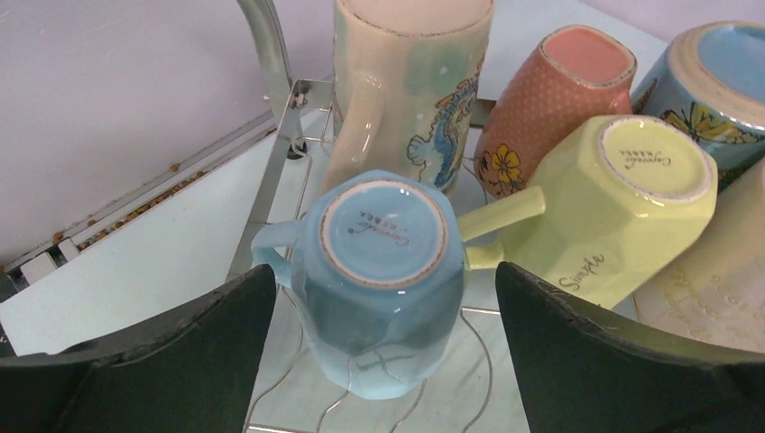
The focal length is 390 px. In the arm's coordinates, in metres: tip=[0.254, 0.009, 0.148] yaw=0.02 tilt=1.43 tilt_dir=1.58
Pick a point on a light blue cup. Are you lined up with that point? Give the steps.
Light blue cup: pixel (373, 277)
Spot straight below the gripper: (380, 264)
Error right in the image ≈ -0.003 m
Error up in the image ≈ -0.010 m
Image right, in the arm's axes = (cos(yaw), sin(yaw)) = (cos(0.02), sin(0.02)) = (1.000, 0.020)
Image up, in the arm's axes = (-sin(yaw), cos(yaw)) = (-0.020, 1.000)
Move = error right · image right + error up · image up = -0.003 · (1.000, 0.020) + (-0.010) · (-0.020, 1.000) = (-0.003, -0.010) m
Target = tip + move = (0.254, 0.009) + (-0.003, -0.010) = (0.251, -0.001) m
Distance to move = √((-0.003)² + (-0.010)²) = 0.010 m
Lined up (within 0.02 m)? 0.010 < 0.02, so yes
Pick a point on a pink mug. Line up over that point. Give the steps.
Pink mug: pixel (569, 85)
Spot straight below the gripper: (380, 264)
Error right in the image ≈ 0.101 m
Error up in the image ≈ 0.105 m
Image right, in the arm's axes = (cos(yaw), sin(yaw)) = (cos(0.02), sin(0.02)) = (1.000, 0.020)
Image up, in the arm's axes = (-sin(yaw), cos(yaw)) = (-0.020, 1.000)
Move = error right · image right + error up · image up = 0.101 · (1.000, 0.020) + 0.105 · (-0.020, 1.000) = (0.099, 0.107) m
Target = tip + move = (0.254, 0.009) + (0.099, 0.107) = (0.353, 0.116) m
Distance to move = √(0.099² + 0.107²) = 0.146 m
Lined up before the move (within 0.02 m)? 0.146 ≥ 0.02, so no
